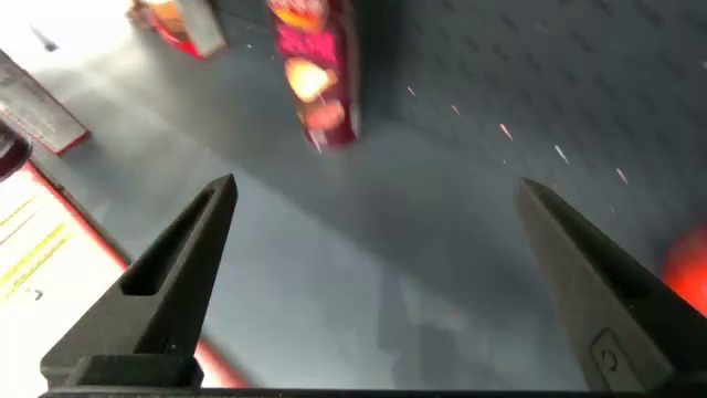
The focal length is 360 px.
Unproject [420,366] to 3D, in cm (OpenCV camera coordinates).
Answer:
(5.3, 13.1, 28.4)

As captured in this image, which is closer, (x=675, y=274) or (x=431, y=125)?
(x=675, y=274)

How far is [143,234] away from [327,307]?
203 mm

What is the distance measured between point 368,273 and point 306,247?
6.4cm

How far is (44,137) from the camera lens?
411 mm

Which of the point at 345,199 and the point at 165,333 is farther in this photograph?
the point at 345,199

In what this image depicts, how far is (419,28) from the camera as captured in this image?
0.957ft

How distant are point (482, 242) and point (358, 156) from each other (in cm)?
15.6

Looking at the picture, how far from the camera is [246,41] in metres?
0.493

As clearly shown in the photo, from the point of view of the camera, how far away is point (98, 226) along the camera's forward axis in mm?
376

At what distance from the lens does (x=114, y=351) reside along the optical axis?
0.064 m

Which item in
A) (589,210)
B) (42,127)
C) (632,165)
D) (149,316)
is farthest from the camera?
(42,127)

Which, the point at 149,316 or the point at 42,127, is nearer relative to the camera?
the point at 149,316

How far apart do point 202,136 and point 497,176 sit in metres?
0.335

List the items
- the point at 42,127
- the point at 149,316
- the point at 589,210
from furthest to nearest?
the point at 42,127 > the point at 589,210 > the point at 149,316

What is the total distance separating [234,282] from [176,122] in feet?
0.780

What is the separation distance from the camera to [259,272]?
0.334 metres

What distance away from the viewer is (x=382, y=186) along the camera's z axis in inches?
14.84

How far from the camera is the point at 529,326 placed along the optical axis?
0.295 metres

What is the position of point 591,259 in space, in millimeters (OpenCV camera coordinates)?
(56, 14, 85)

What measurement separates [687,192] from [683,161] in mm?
30

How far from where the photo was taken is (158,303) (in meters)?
0.073

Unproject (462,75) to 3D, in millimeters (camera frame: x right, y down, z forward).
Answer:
(91, -103, 302)
